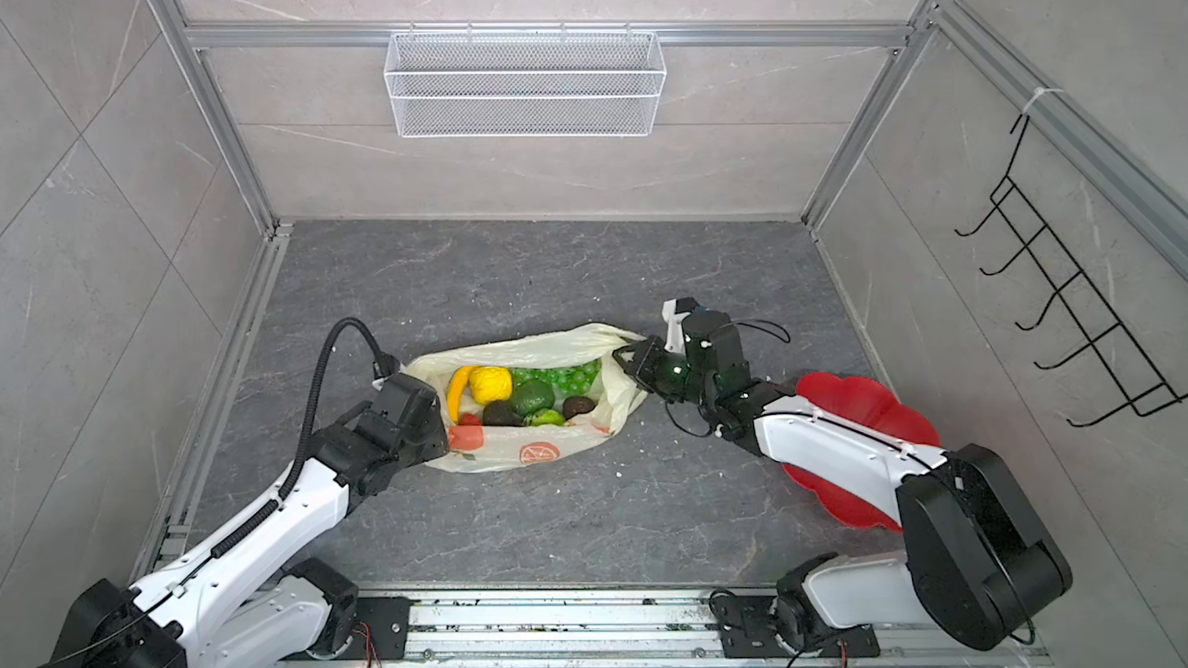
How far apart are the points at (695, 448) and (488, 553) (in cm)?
36.1
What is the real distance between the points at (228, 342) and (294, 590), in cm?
60.3
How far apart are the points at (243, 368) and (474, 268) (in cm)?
45.9
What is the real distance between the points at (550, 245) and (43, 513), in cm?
88.2
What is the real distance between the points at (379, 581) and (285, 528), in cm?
35.9
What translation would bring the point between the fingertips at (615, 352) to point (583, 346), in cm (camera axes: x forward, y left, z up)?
-1.6, 5.2, 1.2
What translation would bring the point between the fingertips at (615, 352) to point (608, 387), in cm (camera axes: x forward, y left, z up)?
-4.9, 1.8, -4.5
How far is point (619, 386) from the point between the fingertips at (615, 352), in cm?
6.9
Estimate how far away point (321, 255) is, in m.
1.170
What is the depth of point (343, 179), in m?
1.200
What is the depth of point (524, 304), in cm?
109.1
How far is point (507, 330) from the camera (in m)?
1.054
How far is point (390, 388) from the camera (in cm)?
64.5
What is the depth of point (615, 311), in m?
1.082
